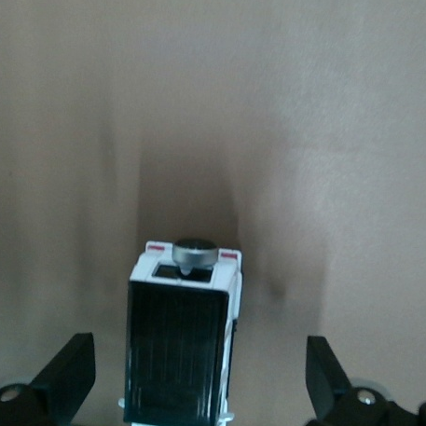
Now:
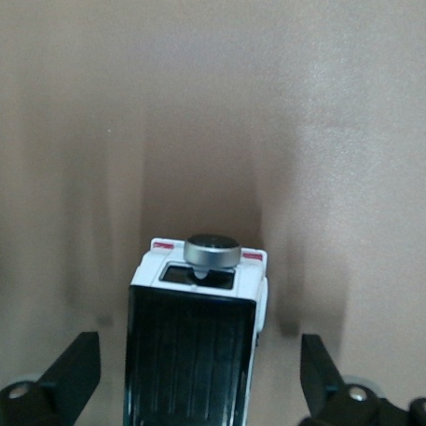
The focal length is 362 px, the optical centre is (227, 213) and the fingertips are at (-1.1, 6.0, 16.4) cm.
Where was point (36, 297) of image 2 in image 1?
[50, 289]
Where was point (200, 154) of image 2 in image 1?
[187, 169]
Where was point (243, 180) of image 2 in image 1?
[223, 192]
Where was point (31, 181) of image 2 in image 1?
[44, 187]
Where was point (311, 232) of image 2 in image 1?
[282, 230]
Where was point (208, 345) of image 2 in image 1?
[191, 327]
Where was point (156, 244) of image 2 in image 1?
[149, 247]
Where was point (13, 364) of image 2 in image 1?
[31, 348]
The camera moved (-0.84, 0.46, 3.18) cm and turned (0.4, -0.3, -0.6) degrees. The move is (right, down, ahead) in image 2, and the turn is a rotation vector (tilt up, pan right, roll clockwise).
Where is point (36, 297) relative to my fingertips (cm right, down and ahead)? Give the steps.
In image 1: (50, 289)
Lens distortion: small
Without the rotation = (50, 289) rotated by (-0.4, 0.3, 0.6) degrees = (51, 290)
Parallax in x = 51 − 36 = 15 px
Pixels from centre = 51 − 227 = -176 px
Depth = (focal length × move right − pixels from centre × move ahead) / parallax = (362 × (-0.84) − (-176) × 3.18) / 15 = (-304.08 − (-559.68)) / 15 = 255.6 / 15 = 17.0 cm
Right of the camera = (x − centre x) × depth / focal length = (36 − 227) × 17.0 / 362 = -9.0 cm
Down from the camera = (y − centre y) × depth / focal length = (297 − 213) × 17.0 / 362 = 3.9 cm
From the fingertips = (right, down, depth) − fingertips = (-9.0, 3.9, 17.0) − (-1.1, 6.0, 16.4) = (-7.9, -2.1, 0.6) cm
Between the fingers? no
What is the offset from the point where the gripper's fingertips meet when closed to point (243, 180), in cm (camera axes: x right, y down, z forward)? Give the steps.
In image 1: (223, 192)
Lens distortion: small
Without the rotation = (223, 192) rotated by (-0.4, 0.3, 0.6) degrees = (225, 195)
Parallax in x = 225 − 243 = -18 px
Pixels from centre = 225 − 227 = -2 px
Depth = (focal length × move right − pixels from centre × move ahead) / parallax = (362 × (-0.84) − (-2) × 3.18) / (-18) = (-304.08 − (-6.36)) / (-18) = -297.72 / (-18) = 16.5 cm
Right of the camera = (x − centre x) × depth / focal length = (243 − 227) × 16.5 / 362 = 0.7 cm
Down from the camera = (y − centre y) × depth / focal length = (180 − 213) × 16.5 / 362 = -1.5 cm
From the fingertips = (right, down, depth) − fingertips = (0.7, -1.5, 16.5) − (-1.1, 6.0, 16.4) = (1.8, -7.5, 0.1) cm
Between the fingers? no
